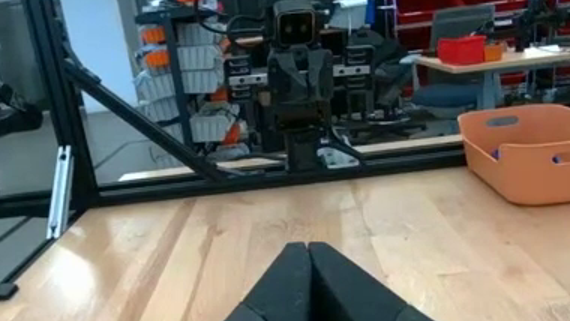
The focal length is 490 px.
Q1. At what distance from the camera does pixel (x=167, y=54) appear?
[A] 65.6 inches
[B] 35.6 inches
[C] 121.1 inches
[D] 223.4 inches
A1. C

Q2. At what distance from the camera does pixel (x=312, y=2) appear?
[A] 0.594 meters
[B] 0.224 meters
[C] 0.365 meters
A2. A

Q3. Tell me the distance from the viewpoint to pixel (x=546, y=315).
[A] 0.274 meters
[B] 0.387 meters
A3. B

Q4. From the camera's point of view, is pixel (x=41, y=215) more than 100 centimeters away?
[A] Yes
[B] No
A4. B

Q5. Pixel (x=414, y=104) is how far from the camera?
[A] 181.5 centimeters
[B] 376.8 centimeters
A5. B

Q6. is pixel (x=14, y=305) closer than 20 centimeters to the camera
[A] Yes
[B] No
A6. B

